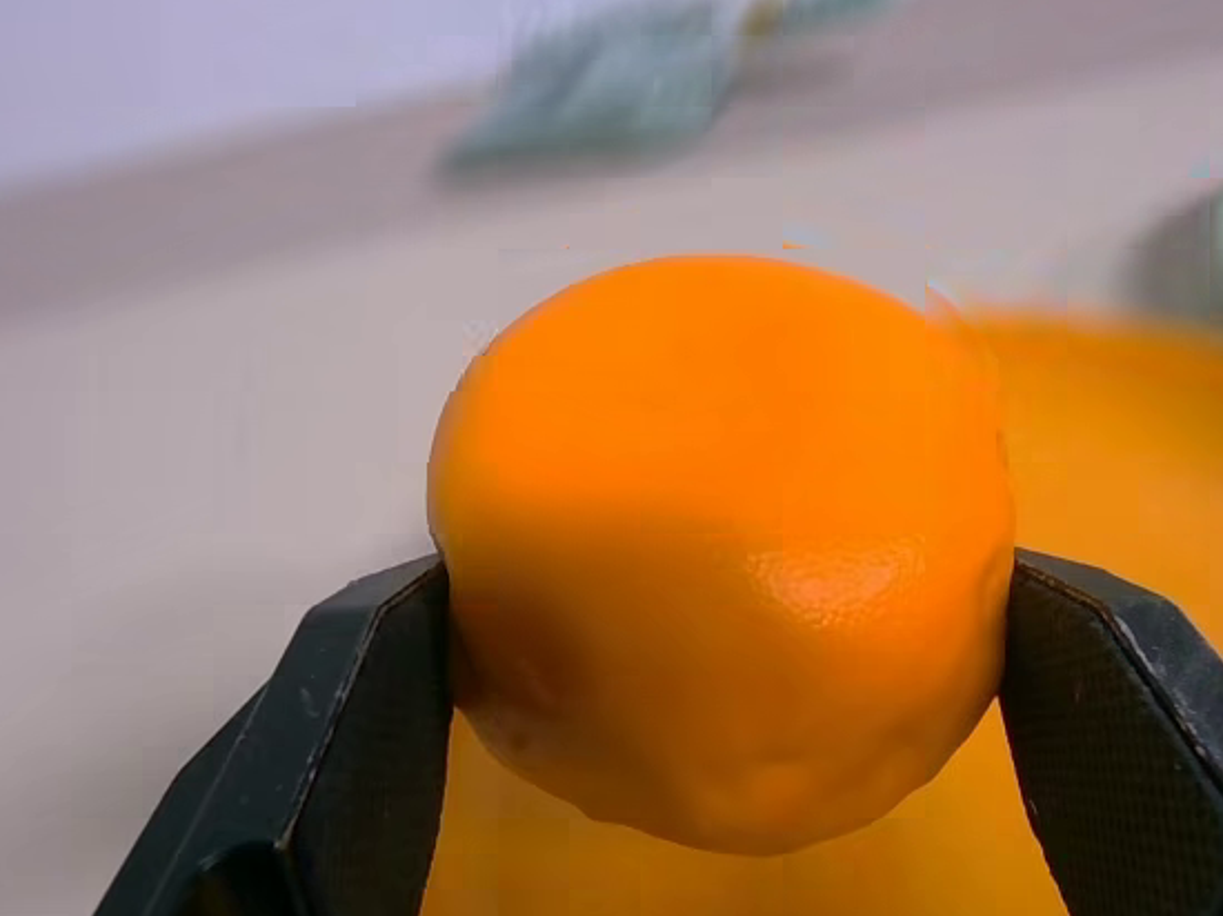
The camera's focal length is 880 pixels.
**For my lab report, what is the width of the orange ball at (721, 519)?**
2.2 inches

